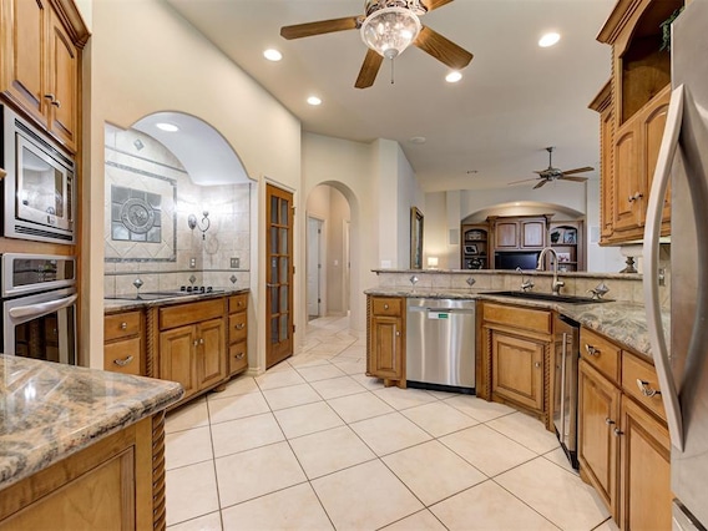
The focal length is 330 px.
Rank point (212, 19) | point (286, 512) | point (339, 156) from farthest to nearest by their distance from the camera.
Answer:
point (339, 156) > point (212, 19) > point (286, 512)

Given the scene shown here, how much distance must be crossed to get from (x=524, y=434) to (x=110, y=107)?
10.7 ft

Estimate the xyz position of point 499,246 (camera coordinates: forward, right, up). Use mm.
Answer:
(7925, 3496, 464)

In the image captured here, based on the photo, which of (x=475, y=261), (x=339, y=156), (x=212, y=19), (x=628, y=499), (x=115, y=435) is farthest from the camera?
(x=475, y=261)

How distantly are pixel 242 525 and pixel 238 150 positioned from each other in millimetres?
2774

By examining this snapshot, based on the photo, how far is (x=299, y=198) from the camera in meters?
4.22

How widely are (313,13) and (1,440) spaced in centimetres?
287

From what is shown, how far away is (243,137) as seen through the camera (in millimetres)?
3128

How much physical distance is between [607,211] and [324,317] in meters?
5.36

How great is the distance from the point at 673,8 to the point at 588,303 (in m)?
1.64

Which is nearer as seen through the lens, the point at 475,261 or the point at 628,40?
the point at 628,40

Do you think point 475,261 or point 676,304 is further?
point 475,261

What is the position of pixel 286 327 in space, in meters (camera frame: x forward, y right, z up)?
(3.90, -0.80, -0.73)

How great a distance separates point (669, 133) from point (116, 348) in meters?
2.64

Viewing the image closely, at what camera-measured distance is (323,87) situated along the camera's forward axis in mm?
3419

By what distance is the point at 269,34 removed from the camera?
265 centimetres

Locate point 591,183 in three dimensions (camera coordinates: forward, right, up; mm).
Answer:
(7049, 5094, 1750)

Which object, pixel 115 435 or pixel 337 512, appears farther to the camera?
pixel 337 512

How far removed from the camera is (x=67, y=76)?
1.70 m

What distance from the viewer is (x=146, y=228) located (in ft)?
9.83

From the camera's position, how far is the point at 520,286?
3.06m

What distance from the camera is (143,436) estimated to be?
0.66 metres

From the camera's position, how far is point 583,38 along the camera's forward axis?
2647 millimetres
